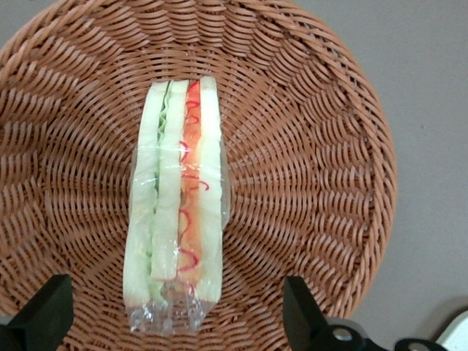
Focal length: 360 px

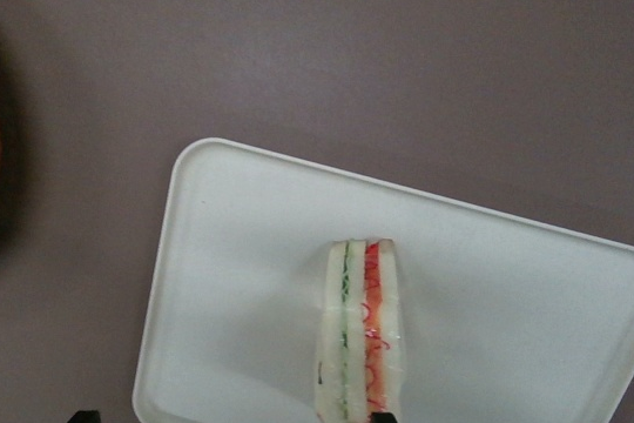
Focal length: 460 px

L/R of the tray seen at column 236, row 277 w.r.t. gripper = left
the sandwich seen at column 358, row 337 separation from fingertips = 0.17 m
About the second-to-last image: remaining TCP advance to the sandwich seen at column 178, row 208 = 0.03 m
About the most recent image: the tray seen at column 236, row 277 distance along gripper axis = 0.21 m
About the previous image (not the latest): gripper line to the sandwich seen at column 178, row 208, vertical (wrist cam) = up: 0.03 m
